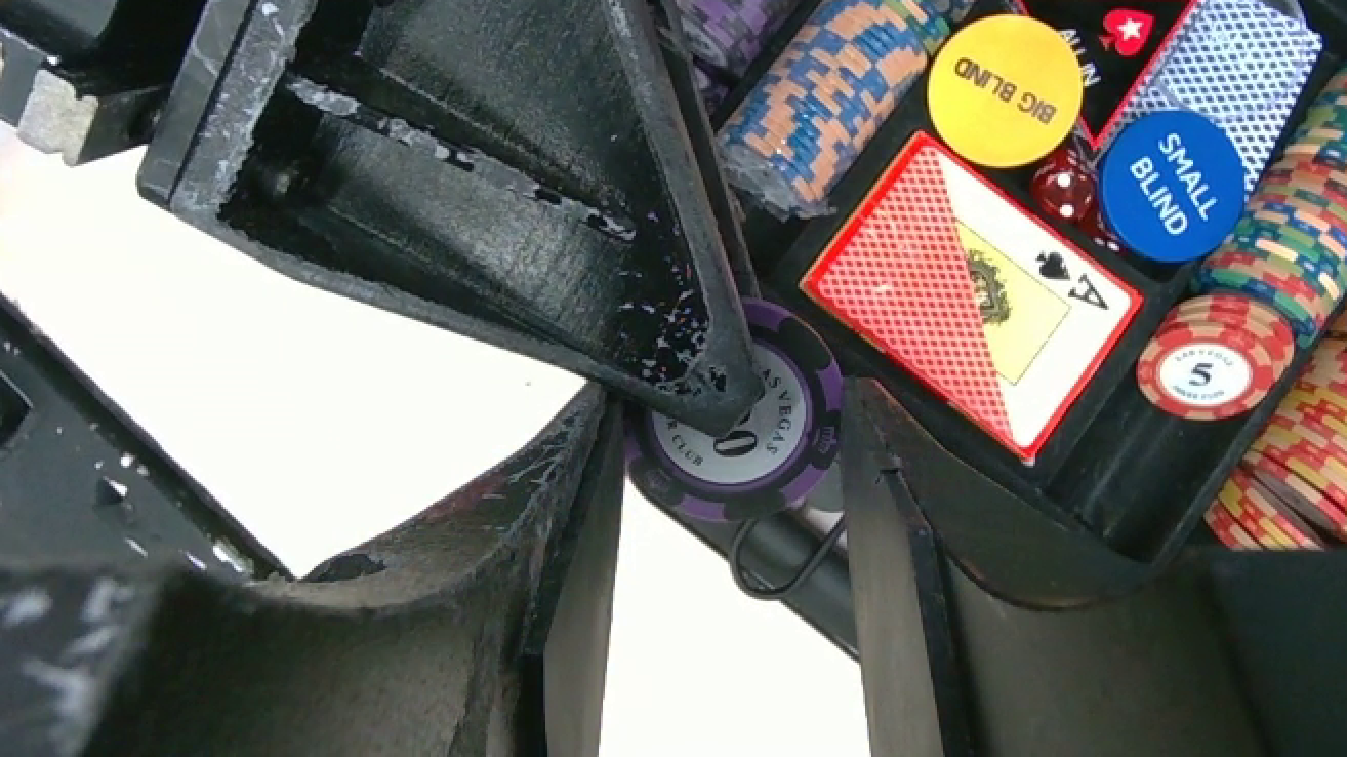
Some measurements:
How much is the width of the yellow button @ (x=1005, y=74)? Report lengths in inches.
I'd estimate 1.8 in.

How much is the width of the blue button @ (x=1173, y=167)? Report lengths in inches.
I'd estimate 1.9 in.

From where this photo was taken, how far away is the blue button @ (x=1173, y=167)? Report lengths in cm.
Its depth is about 28.2 cm.

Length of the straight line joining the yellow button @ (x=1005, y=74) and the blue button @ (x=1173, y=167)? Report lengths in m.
The distance is about 0.062 m.

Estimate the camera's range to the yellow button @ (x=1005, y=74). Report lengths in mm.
It's about 280 mm away.

